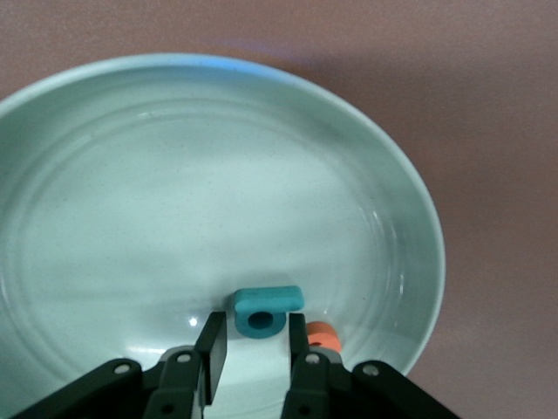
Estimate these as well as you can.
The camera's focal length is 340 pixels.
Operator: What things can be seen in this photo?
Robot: A pale green dish, a teal object, an orange object, black gripper fingers and a brown surface
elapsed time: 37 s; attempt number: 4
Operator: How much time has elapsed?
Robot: 37 s
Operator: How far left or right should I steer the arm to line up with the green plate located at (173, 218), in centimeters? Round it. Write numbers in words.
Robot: left three centimetres
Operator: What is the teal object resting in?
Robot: The pale green dish
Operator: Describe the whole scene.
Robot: A shallow, pale green round dish sits on a plain brown surface. A small teal piece with a hole in it and a small orange piece are in the dish, near the black gripper fingers reaching in from the bottom of the photo.
